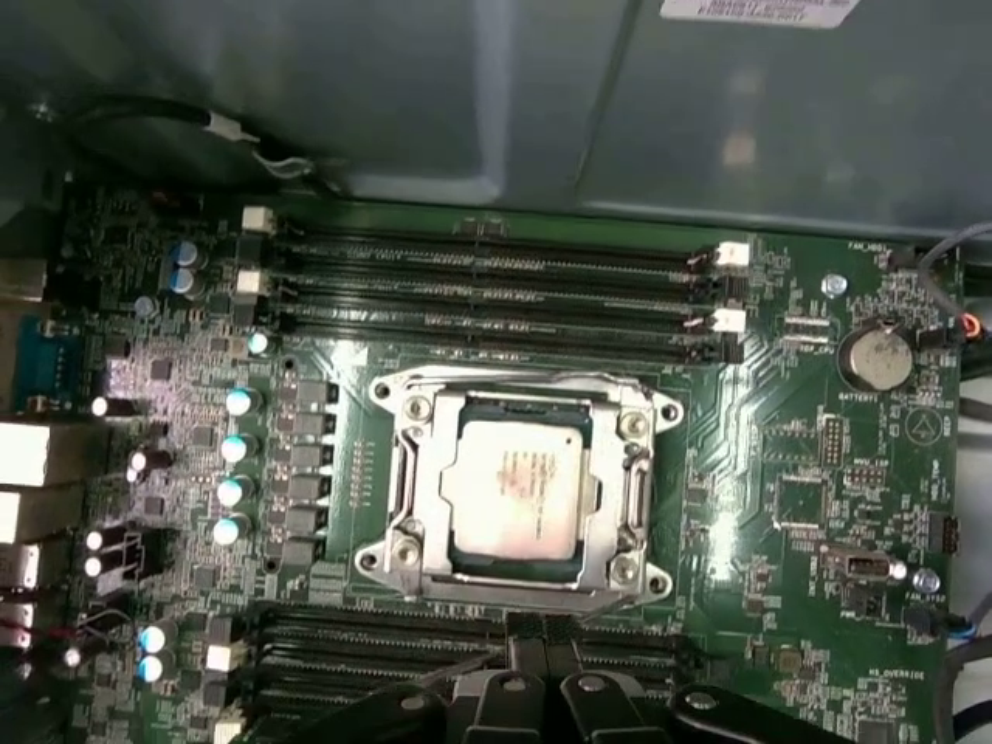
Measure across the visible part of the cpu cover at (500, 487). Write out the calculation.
Physical size ~ 8.3 cm
Endpoints: (390, 481), (650, 497)
Size in pixels = sqrt((650 - 390)**2 + (497 - 481)**2) = 260 px
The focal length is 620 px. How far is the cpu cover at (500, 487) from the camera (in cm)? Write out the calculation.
Distance = focal length * physical size / size in pixels = 620 * 8.3 / 260 = 19.8 cm
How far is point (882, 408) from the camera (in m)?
0.20
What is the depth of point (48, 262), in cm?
18.1
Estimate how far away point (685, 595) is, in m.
0.20
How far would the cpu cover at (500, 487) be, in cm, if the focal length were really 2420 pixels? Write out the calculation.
Distance = focal length * physical size / size in pixels = 2420 * 8.3 / 260 = 77.3 cm
